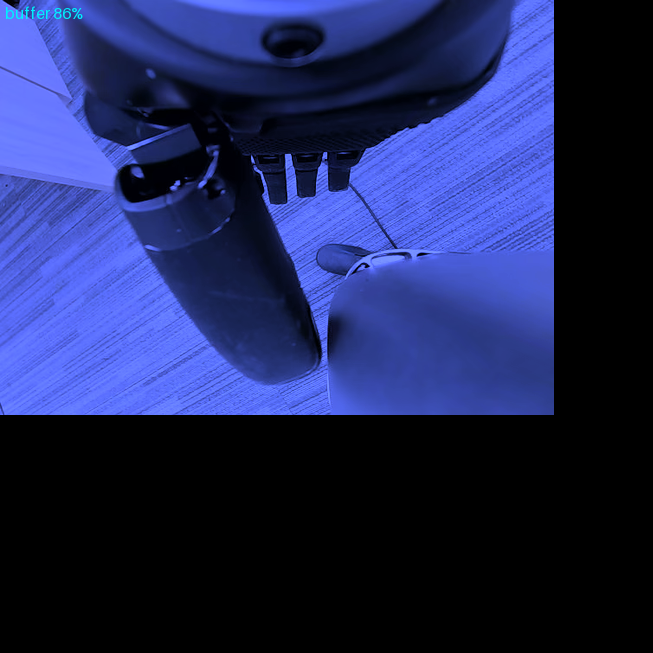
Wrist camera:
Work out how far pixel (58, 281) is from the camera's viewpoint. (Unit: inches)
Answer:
About 31.2 inches
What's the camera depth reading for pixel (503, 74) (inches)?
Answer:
About 20.4 inches
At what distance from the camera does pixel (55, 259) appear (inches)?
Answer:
About 31.3 inches
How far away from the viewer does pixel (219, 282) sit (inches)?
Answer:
About 2.8 inches
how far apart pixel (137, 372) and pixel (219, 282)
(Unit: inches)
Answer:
About 32.8 inches
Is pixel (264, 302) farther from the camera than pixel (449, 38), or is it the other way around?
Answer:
Pixel (264, 302)
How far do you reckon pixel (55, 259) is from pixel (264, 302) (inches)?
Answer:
About 38.6 inches
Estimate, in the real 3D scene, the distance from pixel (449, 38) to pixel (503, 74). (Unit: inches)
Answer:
About 26.8 inches
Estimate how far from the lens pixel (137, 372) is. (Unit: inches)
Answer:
About 27.8 inches
